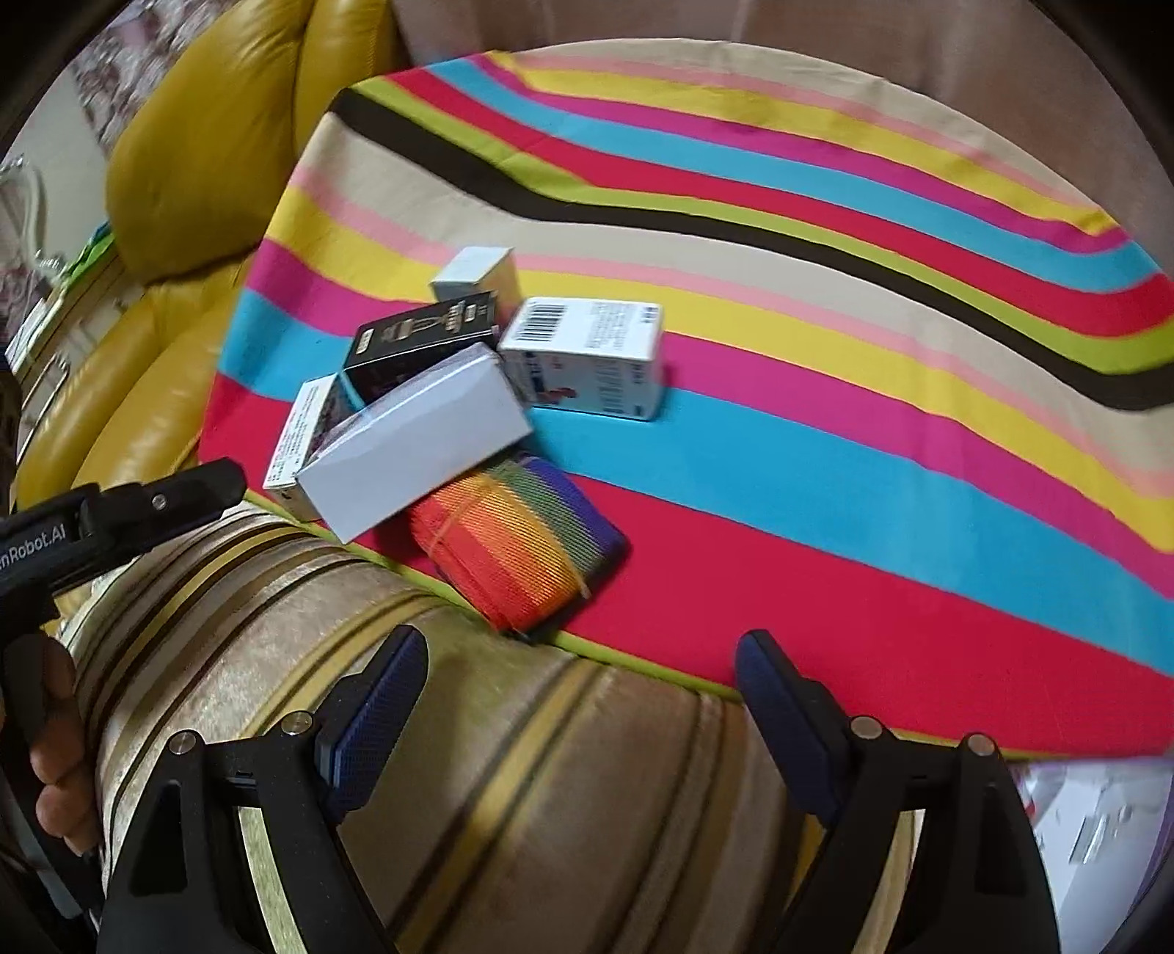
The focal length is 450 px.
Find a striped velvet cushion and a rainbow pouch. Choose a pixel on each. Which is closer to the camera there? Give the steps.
Striped velvet cushion: at (514, 793), depth ~ 9.6 cm
Rainbow pouch: at (514, 540), depth ~ 15.0 cm
Depths: 9.6 < 15.0
Closer to the camera: striped velvet cushion
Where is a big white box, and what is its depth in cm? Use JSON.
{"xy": [419, 441], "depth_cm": 14.9}
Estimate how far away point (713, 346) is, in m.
0.229
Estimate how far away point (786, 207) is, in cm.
31.6
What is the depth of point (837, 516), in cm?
17.4
